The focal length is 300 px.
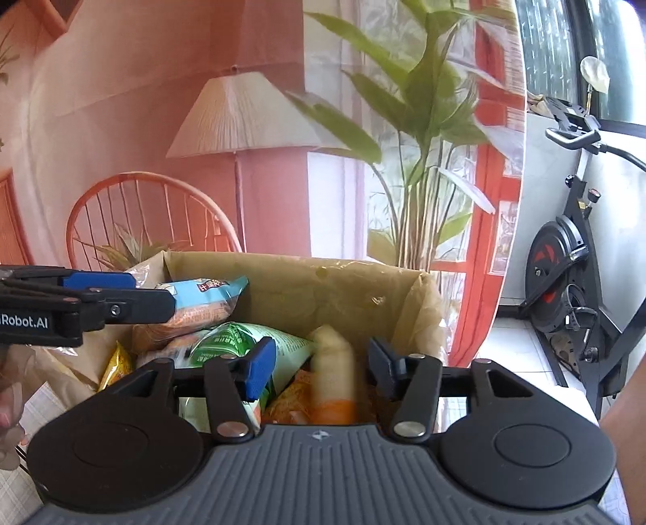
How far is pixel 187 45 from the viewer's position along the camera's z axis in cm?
32.8

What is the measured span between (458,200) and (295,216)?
0.883ft

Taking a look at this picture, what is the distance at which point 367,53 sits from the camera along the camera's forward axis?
35.3 cm

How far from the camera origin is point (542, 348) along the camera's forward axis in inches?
41.15

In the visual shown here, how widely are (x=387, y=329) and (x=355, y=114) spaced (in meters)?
0.312

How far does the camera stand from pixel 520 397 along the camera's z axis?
0.064 meters

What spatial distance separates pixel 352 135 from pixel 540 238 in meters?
1.188

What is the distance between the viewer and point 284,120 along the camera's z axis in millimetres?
397

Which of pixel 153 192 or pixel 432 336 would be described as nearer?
pixel 432 336

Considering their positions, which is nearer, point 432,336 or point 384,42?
point 432,336

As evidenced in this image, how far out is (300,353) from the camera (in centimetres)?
26.8

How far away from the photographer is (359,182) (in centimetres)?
44.6

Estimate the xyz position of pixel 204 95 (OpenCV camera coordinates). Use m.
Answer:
(-0.171, -0.257, 0.369)

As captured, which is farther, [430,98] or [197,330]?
[430,98]

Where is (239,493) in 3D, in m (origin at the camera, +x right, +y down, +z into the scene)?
(-0.013, 0.037, 0.039)

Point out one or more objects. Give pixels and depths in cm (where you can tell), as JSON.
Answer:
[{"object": "small yellow packet", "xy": [117, 364], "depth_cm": 21.7}, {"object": "open brown cardboard box", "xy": [283, 283], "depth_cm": 28.5}, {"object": "pale cream-and-orange wrapped snack", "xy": [335, 372]}]

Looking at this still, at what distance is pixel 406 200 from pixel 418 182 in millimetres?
35

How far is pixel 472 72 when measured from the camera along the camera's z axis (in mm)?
359
